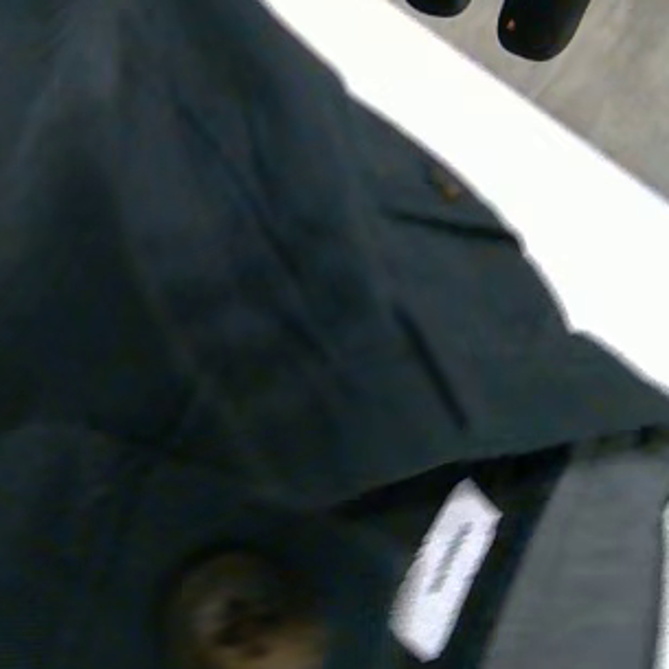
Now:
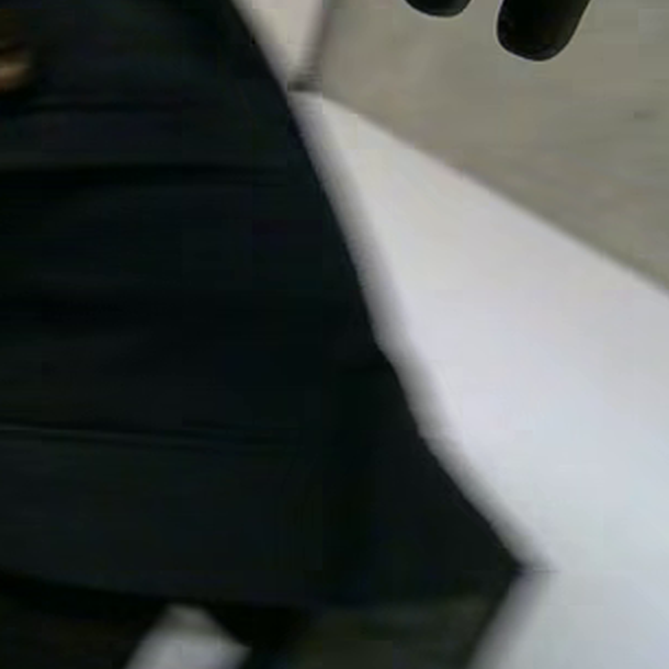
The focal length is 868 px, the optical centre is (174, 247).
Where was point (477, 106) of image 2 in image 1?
out of view
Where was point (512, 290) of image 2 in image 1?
out of view
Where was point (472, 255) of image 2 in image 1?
out of view
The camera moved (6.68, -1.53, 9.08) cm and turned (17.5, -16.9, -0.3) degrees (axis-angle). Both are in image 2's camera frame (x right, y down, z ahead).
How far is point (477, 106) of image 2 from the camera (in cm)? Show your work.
Same point in image 1: out of view, so can't triangulate
Depth ≈ 72.6 cm
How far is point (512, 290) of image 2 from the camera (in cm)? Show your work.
Same point in image 1: out of view, so can't triangulate
Depth ≈ 54.7 cm
